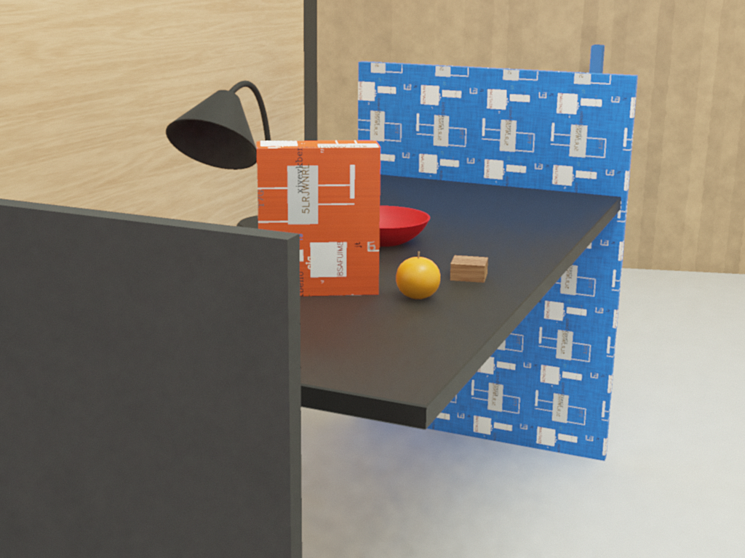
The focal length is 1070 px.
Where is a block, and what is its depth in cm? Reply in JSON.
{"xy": [468, 269], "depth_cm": 163.7}
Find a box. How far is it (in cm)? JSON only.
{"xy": [325, 210], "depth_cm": 152.7}
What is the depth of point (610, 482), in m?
2.316
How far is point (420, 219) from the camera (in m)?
1.890
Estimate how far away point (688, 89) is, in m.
3.716
